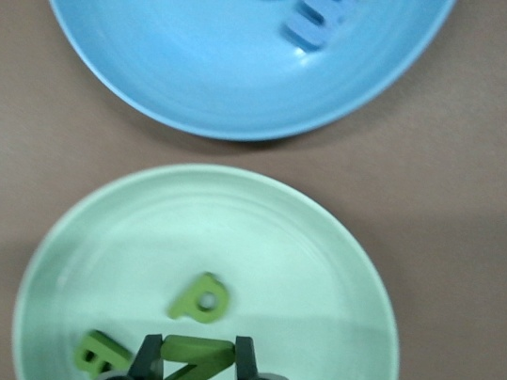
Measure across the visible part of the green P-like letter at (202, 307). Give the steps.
Real size ~ 2.3 cm
Opposite edges: (185, 290), (215, 320)
Apparent size = sqrt((215 - 185)**2 + (320 - 290)**2) = 42 px
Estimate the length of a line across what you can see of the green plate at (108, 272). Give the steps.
Real size ~ 17.9 cm
Opposite edges: (27, 270), (387, 300)
Apparent size = sqrt((387 - 27)**2 + (300 - 270)**2) = 361 px
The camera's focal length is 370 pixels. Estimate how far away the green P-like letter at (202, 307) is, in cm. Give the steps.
Distance from the camera = focal length * real size / apparent size = 370 * 2.3 / 42 = 20.3 cm
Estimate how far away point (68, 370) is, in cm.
21.1
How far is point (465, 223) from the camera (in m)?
0.19
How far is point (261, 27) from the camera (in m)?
0.18
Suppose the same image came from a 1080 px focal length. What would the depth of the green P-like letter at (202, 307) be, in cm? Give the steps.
Distance from the camera = focal length * real size / apparent size = 1080 * 2.3 / 42 = 59.1 cm
